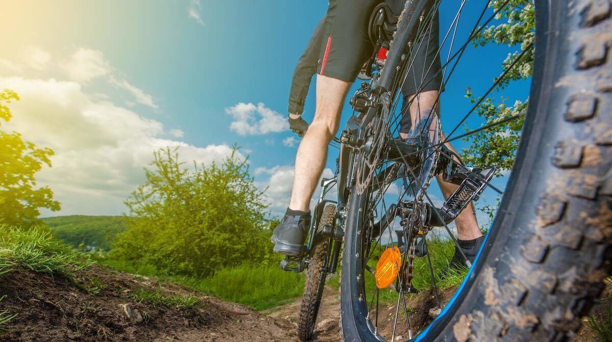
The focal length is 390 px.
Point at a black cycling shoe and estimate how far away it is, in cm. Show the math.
Pixel: (291, 233)
Endpoints: (282, 253), (301, 211)
Span in pixels = sqrt((301 - 282)^2 + (253 - 211)^2) = 46 px
Actual span: about 17.9 cm
Distance = focal length * actual span / span in pixels = 390 * 17.9 / 46 = 151.8 cm
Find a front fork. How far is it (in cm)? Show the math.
Pixel: (319, 236)
Endpoints: (302, 270), (336, 178)
Span in pixels = sqrt((336 - 302)^2 + (270 - 178)^2) = 98 px
Actual span: about 42.2 cm
Distance = focal length * actual span / span in pixels = 390 * 42.2 / 98 = 167.9 cm
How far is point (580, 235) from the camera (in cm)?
57.6
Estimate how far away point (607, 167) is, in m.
0.571
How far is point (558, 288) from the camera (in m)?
0.584
